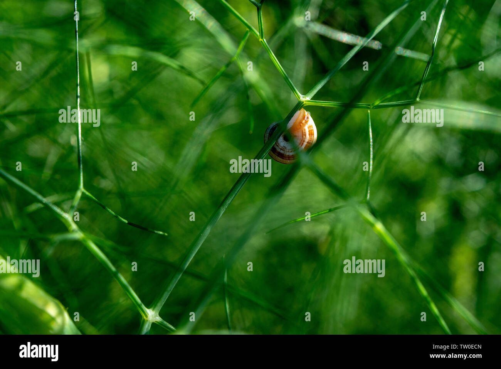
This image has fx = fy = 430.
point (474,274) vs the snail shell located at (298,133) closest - The snail shell located at (298,133).
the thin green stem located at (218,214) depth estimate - 8.4 centimetres.
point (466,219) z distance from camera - 13.9 centimetres.
